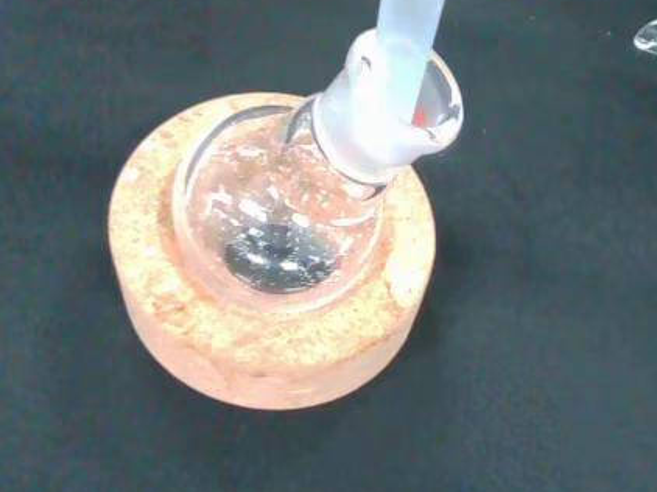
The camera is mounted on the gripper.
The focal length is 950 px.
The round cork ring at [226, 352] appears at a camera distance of 8.6in.
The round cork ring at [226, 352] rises 1.2in from the table.
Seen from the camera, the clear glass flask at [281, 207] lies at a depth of 8.6in.
